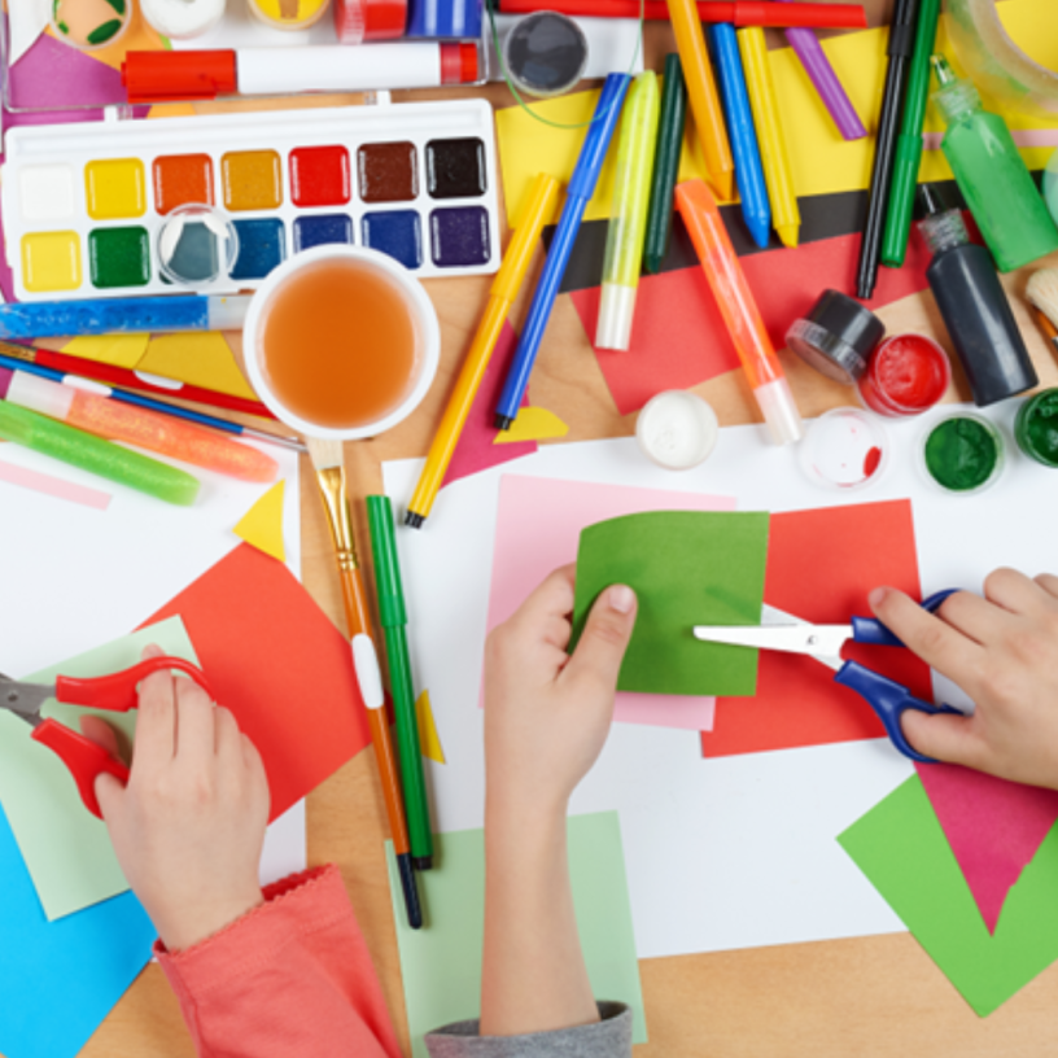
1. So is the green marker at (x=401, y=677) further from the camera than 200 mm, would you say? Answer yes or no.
yes
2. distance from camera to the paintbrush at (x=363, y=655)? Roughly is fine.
about 581 mm
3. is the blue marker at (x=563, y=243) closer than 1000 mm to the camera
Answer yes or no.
yes
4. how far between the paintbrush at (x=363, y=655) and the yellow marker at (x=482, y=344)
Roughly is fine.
about 129 mm
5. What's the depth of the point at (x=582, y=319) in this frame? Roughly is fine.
about 601 mm
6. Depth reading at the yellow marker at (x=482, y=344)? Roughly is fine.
about 588 mm
